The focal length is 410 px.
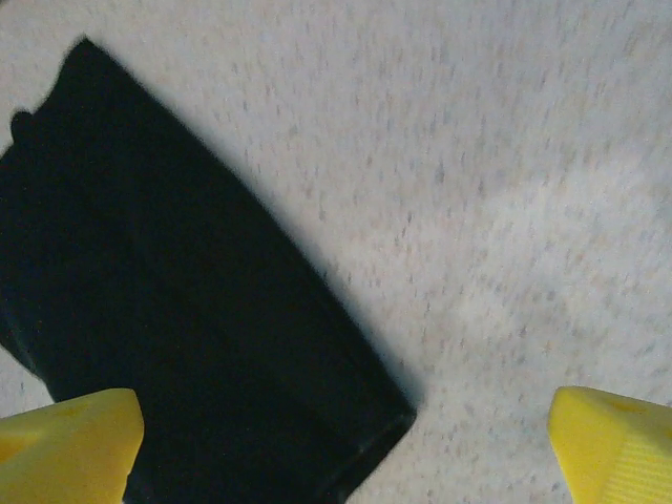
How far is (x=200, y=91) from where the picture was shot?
1.002 ft

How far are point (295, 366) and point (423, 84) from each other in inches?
6.96

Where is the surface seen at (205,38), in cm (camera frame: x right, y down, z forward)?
(-10.0, -16.5, 30.9)

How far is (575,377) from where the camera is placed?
190mm

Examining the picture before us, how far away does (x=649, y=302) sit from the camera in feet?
0.593

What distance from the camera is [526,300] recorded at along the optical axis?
7.94 inches

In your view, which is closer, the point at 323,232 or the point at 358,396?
the point at 358,396

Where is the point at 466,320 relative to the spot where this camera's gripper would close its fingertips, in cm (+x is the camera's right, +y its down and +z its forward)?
(6.5, -0.1, 11.9)

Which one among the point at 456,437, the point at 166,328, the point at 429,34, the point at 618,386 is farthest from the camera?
the point at 166,328

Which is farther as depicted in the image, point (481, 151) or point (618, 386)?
point (481, 151)

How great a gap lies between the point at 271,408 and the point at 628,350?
0.180m

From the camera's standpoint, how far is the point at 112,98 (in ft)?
1.108

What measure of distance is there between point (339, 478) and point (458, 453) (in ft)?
0.202

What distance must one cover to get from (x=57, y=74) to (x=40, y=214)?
0.142 metres

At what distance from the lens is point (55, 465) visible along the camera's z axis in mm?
68

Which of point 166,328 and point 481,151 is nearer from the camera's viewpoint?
point 481,151

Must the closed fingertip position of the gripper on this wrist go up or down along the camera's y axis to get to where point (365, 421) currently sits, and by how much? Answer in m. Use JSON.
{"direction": "down", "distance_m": 0.050}

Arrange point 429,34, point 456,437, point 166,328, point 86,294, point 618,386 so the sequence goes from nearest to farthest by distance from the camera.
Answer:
point 618,386 < point 456,437 < point 429,34 < point 166,328 < point 86,294

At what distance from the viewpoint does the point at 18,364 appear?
0.369 meters

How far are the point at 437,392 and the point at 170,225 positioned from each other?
0.695 ft

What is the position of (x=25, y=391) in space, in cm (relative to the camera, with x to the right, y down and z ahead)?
(-27.7, 12.0, 36.1)

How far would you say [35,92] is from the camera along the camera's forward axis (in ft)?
1.302

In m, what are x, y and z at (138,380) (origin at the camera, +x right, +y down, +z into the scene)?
(-0.133, 0.083, 0.272)

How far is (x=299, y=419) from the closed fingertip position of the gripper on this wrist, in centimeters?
14.2

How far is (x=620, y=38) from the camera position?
7.67 inches

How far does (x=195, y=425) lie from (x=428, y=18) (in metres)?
0.275

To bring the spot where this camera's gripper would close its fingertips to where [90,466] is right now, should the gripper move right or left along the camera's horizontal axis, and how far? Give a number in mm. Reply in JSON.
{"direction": "left", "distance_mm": 48}
